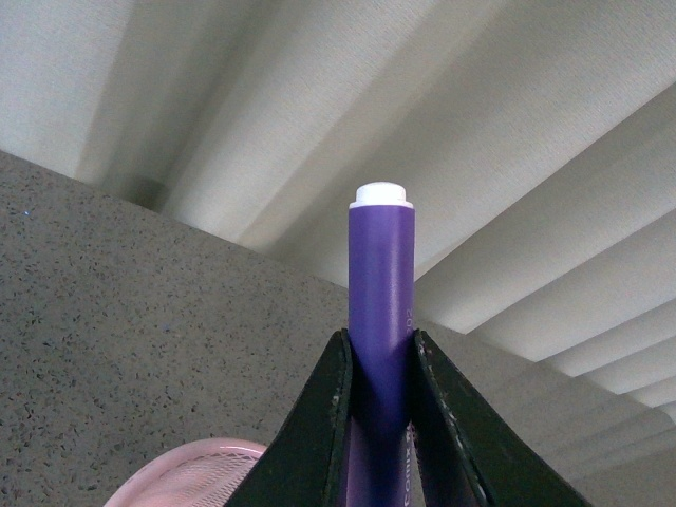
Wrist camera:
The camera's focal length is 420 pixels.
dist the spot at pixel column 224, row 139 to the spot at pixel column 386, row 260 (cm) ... 25.2
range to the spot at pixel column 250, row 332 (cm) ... 31.4
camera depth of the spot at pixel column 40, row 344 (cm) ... 21.9
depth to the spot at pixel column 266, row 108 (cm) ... 28.4
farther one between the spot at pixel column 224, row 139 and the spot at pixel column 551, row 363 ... spot at pixel column 551, row 363
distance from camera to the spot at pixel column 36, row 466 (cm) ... 18.7
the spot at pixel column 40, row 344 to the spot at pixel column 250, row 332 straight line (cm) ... 13.2
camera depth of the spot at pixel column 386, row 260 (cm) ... 9.1
